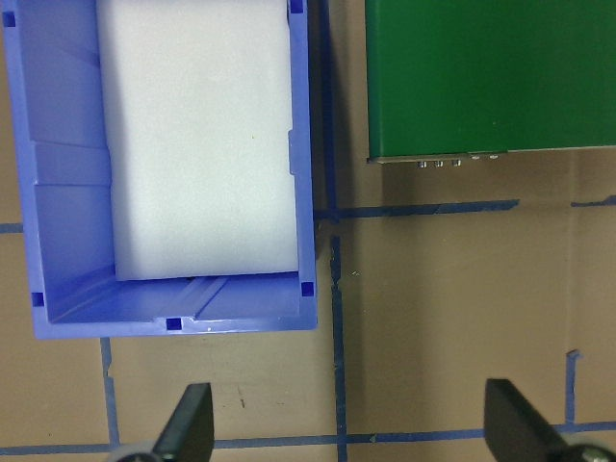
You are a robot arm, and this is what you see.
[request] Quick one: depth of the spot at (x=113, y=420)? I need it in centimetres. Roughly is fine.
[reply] 47 centimetres, roughly.
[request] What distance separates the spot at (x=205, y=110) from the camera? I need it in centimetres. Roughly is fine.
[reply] 40 centimetres.
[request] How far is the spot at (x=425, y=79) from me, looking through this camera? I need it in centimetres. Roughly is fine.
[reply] Depth: 35 centimetres.
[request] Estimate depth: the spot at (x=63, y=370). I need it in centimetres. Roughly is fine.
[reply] I'd estimate 46 centimetres.
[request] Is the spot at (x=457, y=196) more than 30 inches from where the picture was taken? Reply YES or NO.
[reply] NO
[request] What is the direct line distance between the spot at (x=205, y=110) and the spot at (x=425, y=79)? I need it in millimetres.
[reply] approx 191 millimetres
